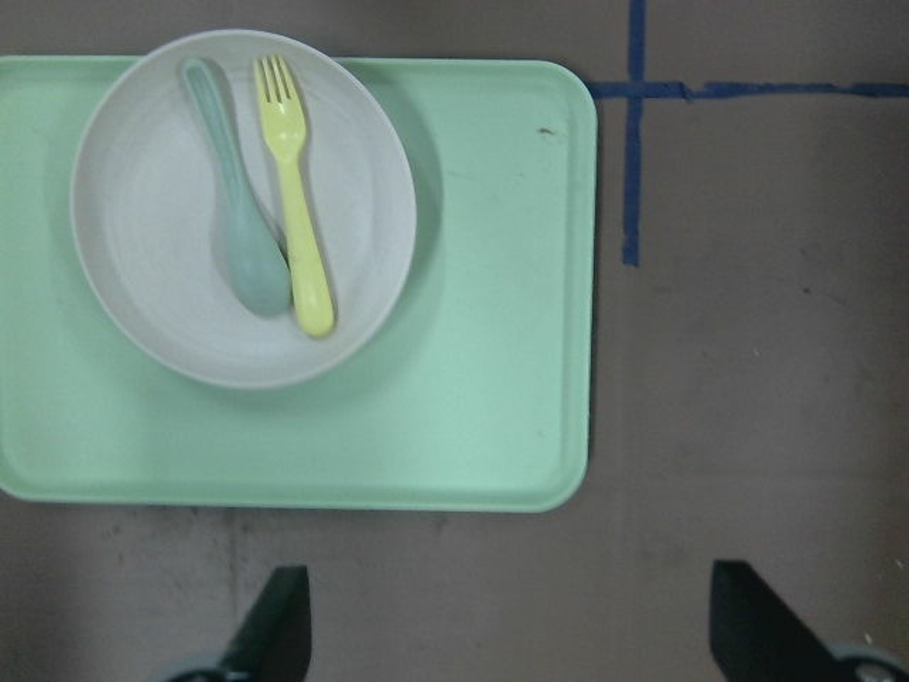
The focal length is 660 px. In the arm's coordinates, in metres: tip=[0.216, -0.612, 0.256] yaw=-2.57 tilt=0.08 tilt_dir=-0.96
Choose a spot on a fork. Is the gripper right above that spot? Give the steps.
Fork: pixel (281, 117)
Spot straight below the gripper: (482, 424)
Gap right in the image ≈ -0.112 m
Gap up in the image ≈ 0.184 m
Image right, in the arm's axes = (cos(yaw), sin(yaw)) = (cos(-2.57), sin(-2.57)) = (-0.841, -0.541)
Image up, in the arm's axes = (-sin(yaw), cos(yaw)) = (0.541, -0.841)
Move = gap right · image right + gap up · image up = -0.112 · (-0.841, -0.541) + 0.184 · (0.541, -0.841) = (0.194, -0.094) m
Target = tip + move = (0.216, -0.612) + (0.194, -0.094) = (0.410, -0.706) m
Distance to move = √(0.194² + (-0.094)²) = 0.216 m
Lined up (within 0.02 m)? 0.216 ≥ 0.02, so no
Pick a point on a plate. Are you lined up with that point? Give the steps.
Plate: pixel (147, 206)
Spot straight below the gripper: (482, 424)
Gap right in the image ≈ -0.198 m
Gap up in the image ≈ 0.137 m
Image right, in the arm's axes = (cos(yaw), sin(yaw)) = (cos(-2.57), sin(-2.57)) = (-0.841, -0.541)
Image up, in the arm's axes = (-sin(yaw), cos(yaw)) = (0.541, -0.841)
Move = gap right · image right + gap up · image up = -0.198 · (-0.841, -0.541) + 0.137 · (0.541, -0.841) = (0.241, -0.008) m
Target = tip + move = (0.216, -0.612) + (0.241, -0.008) = (0.457, -0.620) m
Distance to move = √(0.241² + (-0.008)²) = 0.241 m
Lined up (within 0.02 m)? 0.241 ≥ 0.02, so no
